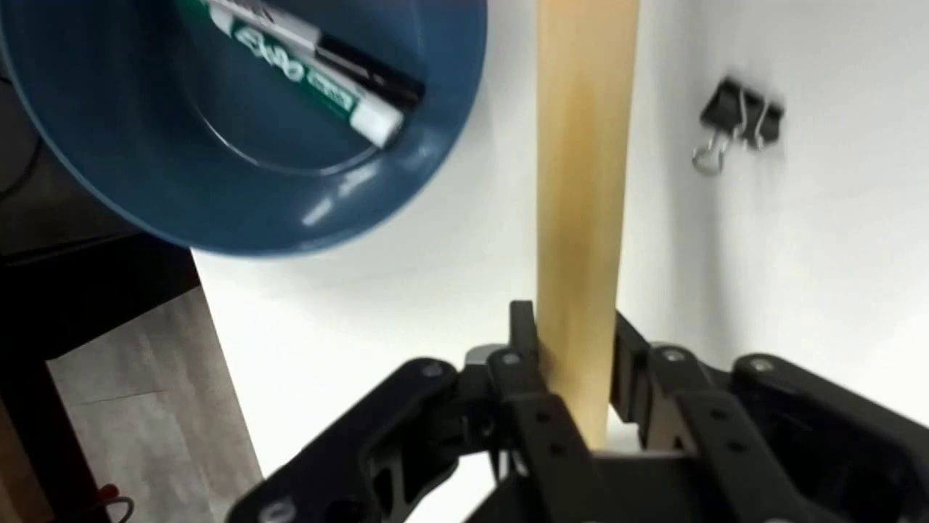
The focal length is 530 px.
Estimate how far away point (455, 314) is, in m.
0.269
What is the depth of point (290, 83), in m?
0.246
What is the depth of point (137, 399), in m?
1.283
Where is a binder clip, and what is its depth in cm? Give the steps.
Pixel: (740, 115)
Edges: (700, 116), (761, 150)
Size in pixels = √((761 − 700)² + (150 − 116)²) = 70 px
True size ≈ 3.1 cm
Distance from the camera = focal length × true size ÷ size in pixels = 530 × 3.1 ÷ 70 = 23.5 cm
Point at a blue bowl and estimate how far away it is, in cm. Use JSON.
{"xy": [227, 164], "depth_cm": 23.9}
